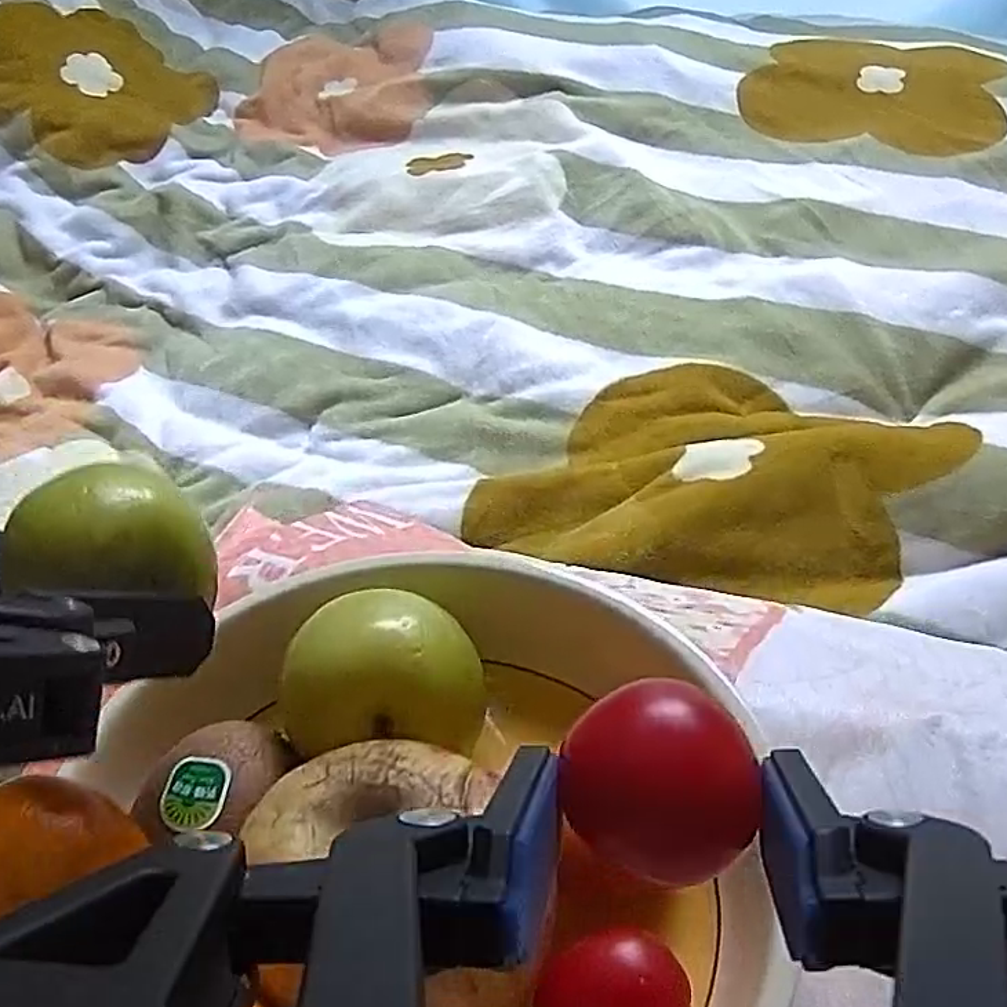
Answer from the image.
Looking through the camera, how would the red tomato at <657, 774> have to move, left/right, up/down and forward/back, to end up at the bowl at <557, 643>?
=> 2.6 cm to the left, then 0.2 cm up, then 14.4 cm forward
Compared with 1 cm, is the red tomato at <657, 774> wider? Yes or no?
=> Yes
